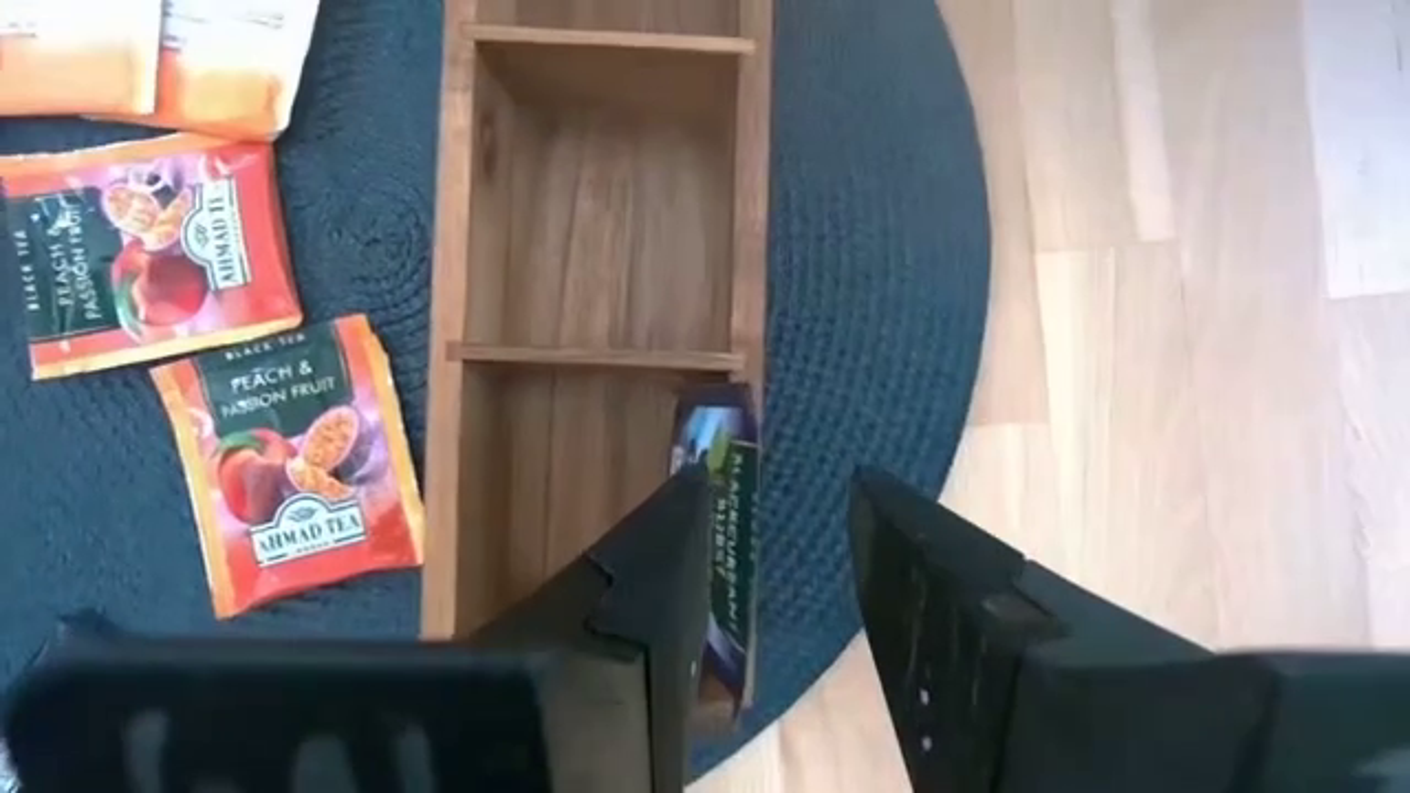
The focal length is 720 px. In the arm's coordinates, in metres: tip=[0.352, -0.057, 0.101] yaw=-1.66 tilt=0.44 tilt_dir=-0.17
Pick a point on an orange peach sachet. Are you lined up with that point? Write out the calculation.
Orange peach sachet: at (76, 42)
Spot straight below the gripper: (751, 500)
Offset right in the picture ≈ -0.193 m
Offset up in the picture ≈ 0.127 m
Picture right, in the arm's axes = (cos(yaw), sin(yaw)) = (cos(-1.66), sin(-1.66)) = (-0.089, -0.996)
Picture up, in the arm's axes = (-sin(yaw), cos(yaw)) = (0.996, -0.089)
Move = offset right · picture right + offset up · picture up = -0.193 · (-0.089, -0.996) + 0.127 · (0.996, -0.089) = (0.144, 0.181) m
Goal = tip + move = (0.352, -0.057) + (0.144, 0.181) = (0.496, 0.124) m
Distance to move = √(0.144² + 0.181²) = 0.231 m
Lined up (within 0.02 m)? 0.231 ≥ 0.02, so no
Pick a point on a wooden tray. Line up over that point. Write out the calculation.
Wooden tray: at (604, 91)
Spot straight below the gripper: (751, 500)
Offset right in the picture ≈ -0.037 m
Offset up in the picture ≈ 0.109 m
Picture right, in the arm's axes = (cos(yaw), sin(yaw)) = (cos(-1.66), sin(-1.66)) = (-0.089, -0.996)
Picture up, in the arm's axes = (-sin(yaw), cos(yaw)) = (0.996, -0.089)
Move = offset right · picture right + offset up · picture up = -0.037 · (-0.089, -0.996) + 0.109 · (0.996, -0.089) = (0.112, 0.027) m
Goal = tip + move = (0.352, -0.057) + (0.112, 0.027) = (0.464, -0.030) m
Distance to move = √(0.112² + 0.027²) = 0.115 m
Lined up before moving (within 0.02 m)? 0.115 ≥ 0.02, so no
